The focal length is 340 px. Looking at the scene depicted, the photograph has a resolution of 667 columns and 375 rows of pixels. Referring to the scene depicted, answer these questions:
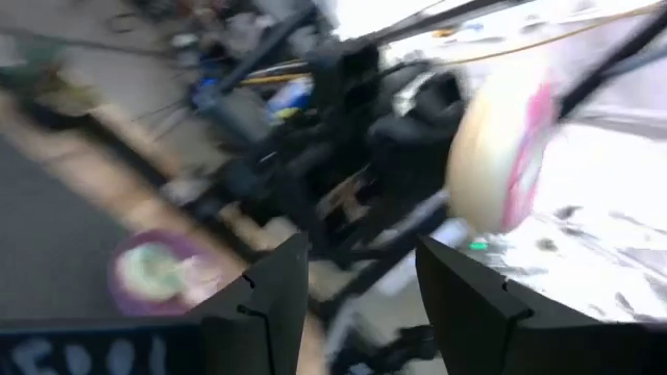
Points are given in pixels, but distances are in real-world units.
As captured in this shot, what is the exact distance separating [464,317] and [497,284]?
11 millimetres

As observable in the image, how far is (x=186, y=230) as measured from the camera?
0.641 m

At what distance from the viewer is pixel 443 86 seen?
26.6 cm

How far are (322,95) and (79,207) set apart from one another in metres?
0.437

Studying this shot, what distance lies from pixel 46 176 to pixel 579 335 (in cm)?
61.2

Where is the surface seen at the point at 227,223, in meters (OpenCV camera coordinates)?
(-0.232, 0.069, 0.721)

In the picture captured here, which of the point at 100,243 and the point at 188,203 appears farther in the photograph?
the point at 188,203

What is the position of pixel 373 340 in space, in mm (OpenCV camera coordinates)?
(97, 388, 877)

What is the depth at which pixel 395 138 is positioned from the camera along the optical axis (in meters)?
0.196

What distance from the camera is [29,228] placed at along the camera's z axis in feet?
1.287

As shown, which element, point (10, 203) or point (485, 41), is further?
point (485, 41)

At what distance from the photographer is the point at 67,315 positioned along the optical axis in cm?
35.4

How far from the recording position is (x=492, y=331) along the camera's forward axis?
0.067 m

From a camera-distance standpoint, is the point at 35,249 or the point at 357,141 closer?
the point at 357,141

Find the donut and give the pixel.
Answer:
(495, 156)

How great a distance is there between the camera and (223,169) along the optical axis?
640mm

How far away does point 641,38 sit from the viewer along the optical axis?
0.631 m

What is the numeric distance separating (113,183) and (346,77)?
20.54 inches
